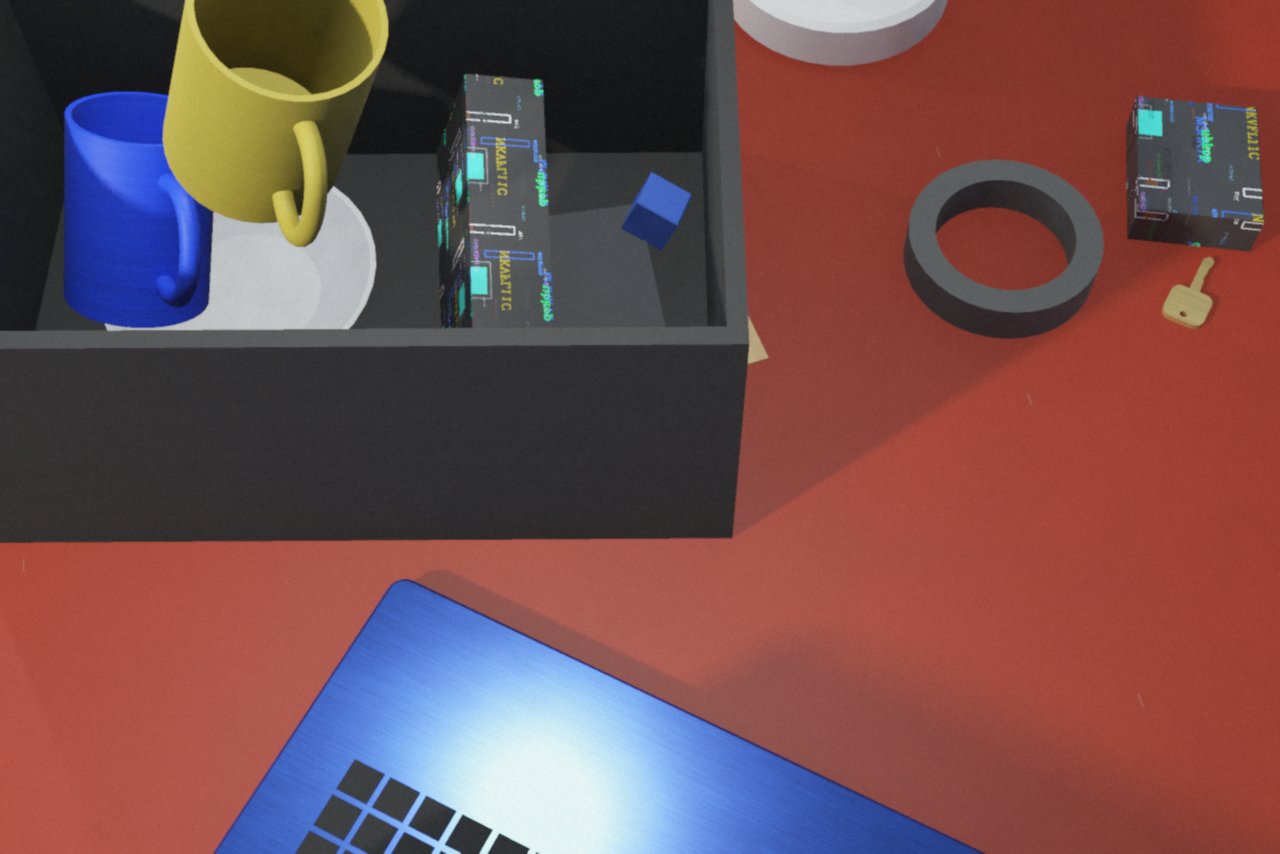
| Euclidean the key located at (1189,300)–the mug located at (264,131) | 50.3 centimetres |
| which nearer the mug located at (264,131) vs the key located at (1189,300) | The mug |
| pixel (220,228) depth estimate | 97.3 centimetres |
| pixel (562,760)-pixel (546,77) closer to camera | Pixel (562,760) |
